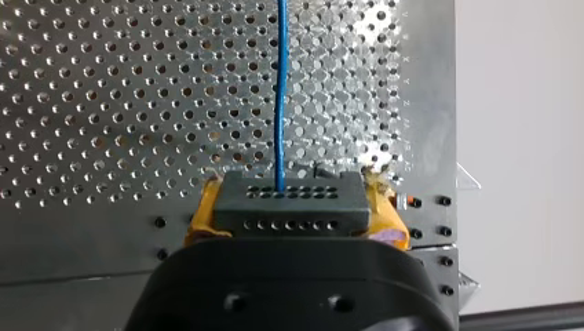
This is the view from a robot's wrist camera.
Q1. What's the distance to pixel (211, 105) from the camera position?
A1. about 384 mm

Q2. need distance pixel (2, 36) to pixel (221, 46)
A2. about 186 mm

Q3. Tell me how far into the scene pixel (227, 130) sits, measured from the camera.
A3. about 388 mm

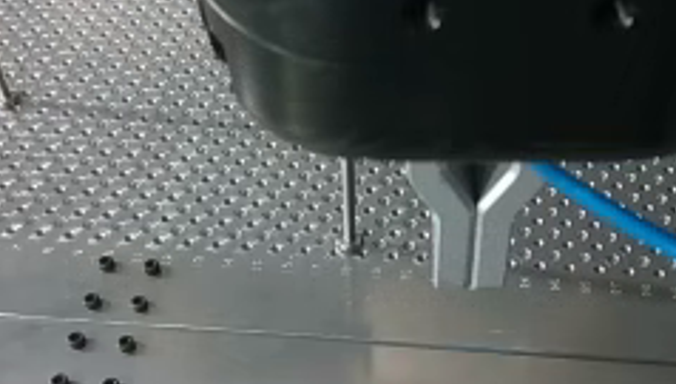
Q4. What's the distance to pixel (399, 300) from the camera position?
A4. about 562 mm

Q5. need distance pixel (203, 118) to pixel (410, 260)
A5. about 212 mm

Q6. Tell me how far into the scene pixel (4, 24) sits, measured from the camera.
A6. about 775 mm

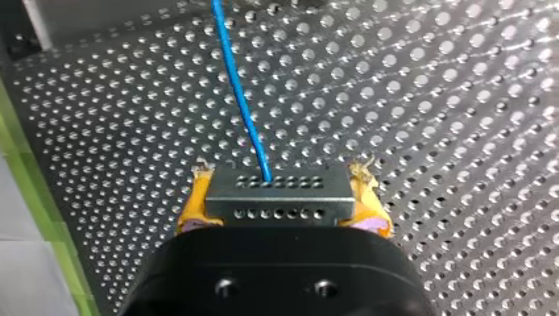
Q7. What's the distance to pixel (526, 83) from the camera position?
A7. about 277 mm

Q8. need distance pixel (288, 25) to pixel (33, 195)
A8. about 392 mm

Q9. Tell me how far into the scene pixel (9, 248) sits, measured from the camera.
A9. about 553 mm

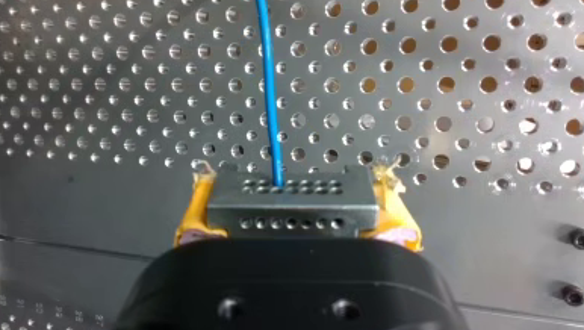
Q10. What's the distance to pixel (542, 189) from the camera position?
A10. about 230 mm

Q11. need distance pixel (542, 189) to pixel (428, 133)
A11. about 62 mm

Q12. Tell me how far into the scene pixel (581, 271) sits, measured from the camera.
A12. about 229 mm

